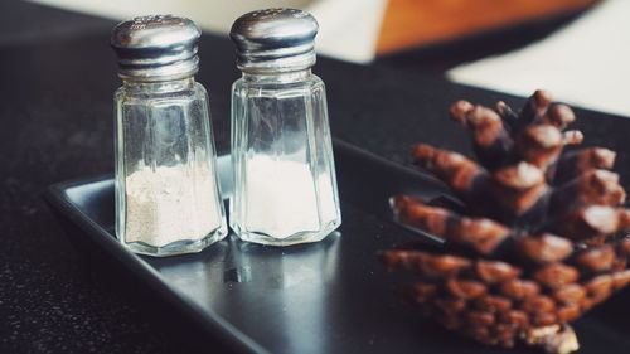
- What's the distance to pixel (247, 23) from the camera position? Reply in plain English.
- 49.0 cm or so.
- Roughly how far is pixel (102, 275) from the glass pepper shaker at (164, 141) in the actual scene? Reply in plain English.
- Estimated: 6.3 cm.
- So is the glass pepper shaker at (164, 141) further from the camera than 20 cm, would you say? (yes/no)
- Yes
- How far is pixel (261, 276) to pixel (247, 23)? Reply in plain English.
- 10.2 cm
- How far away does pixel (171, 107) sit from the point where this was shot? Reply in plain English.
- Estimated at 51.8 cm.
- How far away from the viewer does pixel (261, 276) sit? Reply in plain English.
- Maybe 48.6 cm.
